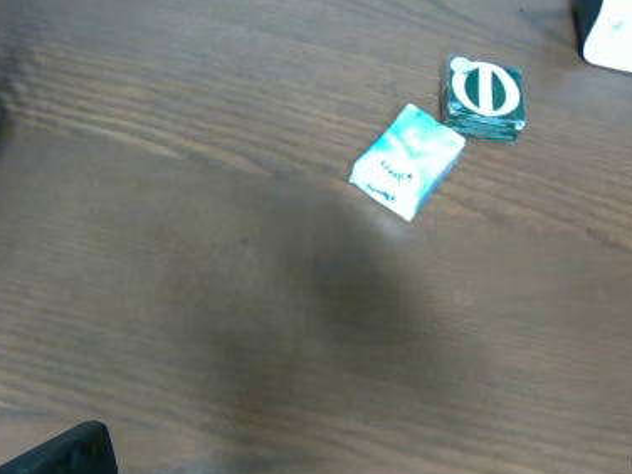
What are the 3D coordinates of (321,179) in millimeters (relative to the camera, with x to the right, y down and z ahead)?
(5, -41, 397)

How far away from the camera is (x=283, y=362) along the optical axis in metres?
0.33

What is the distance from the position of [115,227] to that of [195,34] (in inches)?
7.21

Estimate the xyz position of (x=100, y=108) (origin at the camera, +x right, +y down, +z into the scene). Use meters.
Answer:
(-0.151, -0.090, 0.407)

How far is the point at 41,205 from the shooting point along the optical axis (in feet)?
1.19

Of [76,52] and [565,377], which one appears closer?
[565,377]

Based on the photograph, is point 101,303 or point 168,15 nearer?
point 101,303

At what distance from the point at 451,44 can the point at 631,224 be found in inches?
8.61

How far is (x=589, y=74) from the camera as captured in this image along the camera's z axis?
0.48 m

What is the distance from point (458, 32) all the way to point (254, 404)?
370 millimetres

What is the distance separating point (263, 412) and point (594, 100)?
0.39 meters

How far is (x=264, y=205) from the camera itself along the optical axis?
0.38 m

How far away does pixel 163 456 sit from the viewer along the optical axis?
0.30 metres

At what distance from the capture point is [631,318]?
1.197 feet

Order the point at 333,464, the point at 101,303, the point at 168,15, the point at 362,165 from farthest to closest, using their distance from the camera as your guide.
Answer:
1. the point at 168,15
2. the point at 362,165
3. the point at 101,303
4. the point at 333,464

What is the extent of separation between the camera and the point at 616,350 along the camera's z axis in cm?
35.2

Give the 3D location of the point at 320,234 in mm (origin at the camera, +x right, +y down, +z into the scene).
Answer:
(4, -1, 374)

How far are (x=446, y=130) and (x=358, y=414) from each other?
20.9 cm

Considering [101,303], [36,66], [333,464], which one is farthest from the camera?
[36,66]

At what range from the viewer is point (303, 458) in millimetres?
303

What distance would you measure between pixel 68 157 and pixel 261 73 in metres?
0.15

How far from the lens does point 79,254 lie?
1.148 ft

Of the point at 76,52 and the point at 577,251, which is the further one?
the point at 76,52
